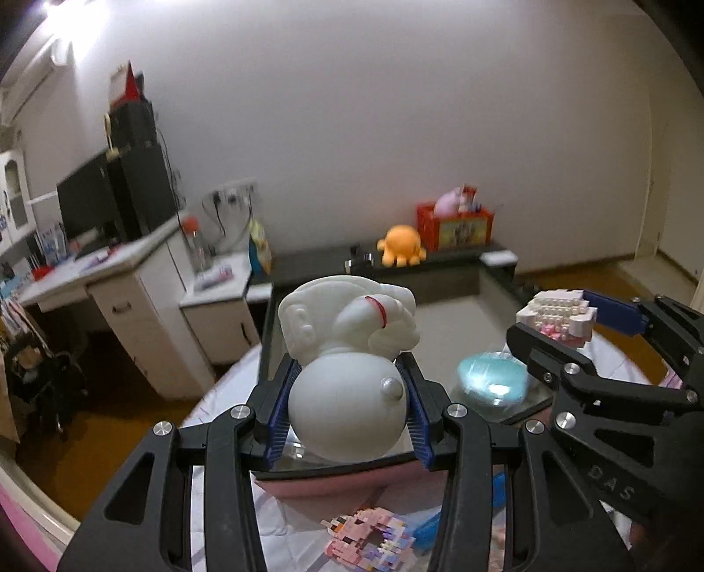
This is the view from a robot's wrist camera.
In this image, the depth of the spot at <117, 326> is roughly 30.8 inches.
The spot at <223, 382> lies at roughly 10.5 inches from the camera.
Comparing the spot at <426, 267> with the spot at <368, 137>, the nearer to the camera is the spot at <426, 267>.
In this photo, of the spot at <447, 187> and the spot at <384, 380>, the more distant one is the spot at <447, 187>.
The segment joining the spot at <423, 354> and the spot at <368, 137> has a length of 42.2 inches.
